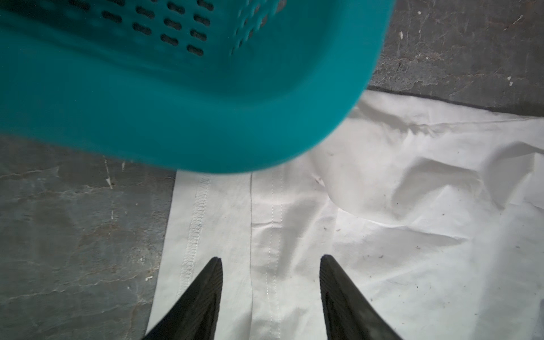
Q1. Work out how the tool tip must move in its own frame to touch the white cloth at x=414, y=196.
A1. right 14.9 cm, down 2.8 cm, forward 9.7 cm

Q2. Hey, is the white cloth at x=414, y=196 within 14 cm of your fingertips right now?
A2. no

